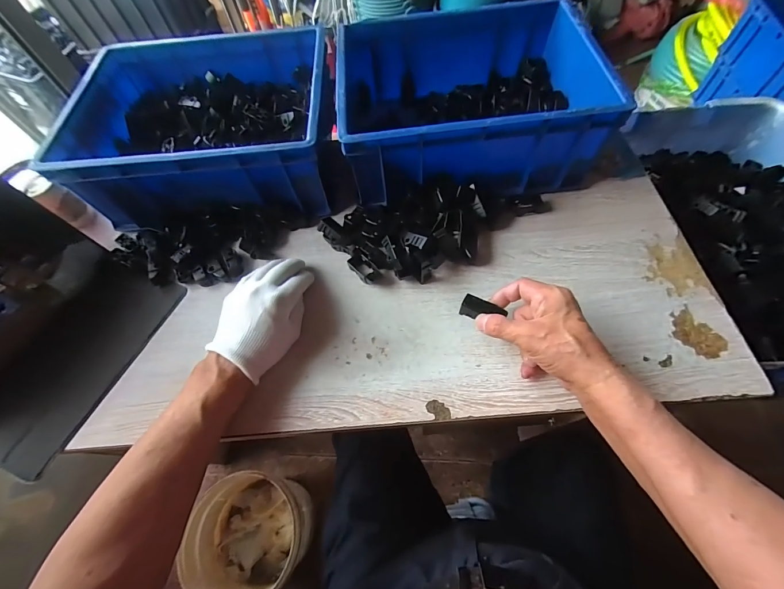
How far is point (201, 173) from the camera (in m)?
0.45
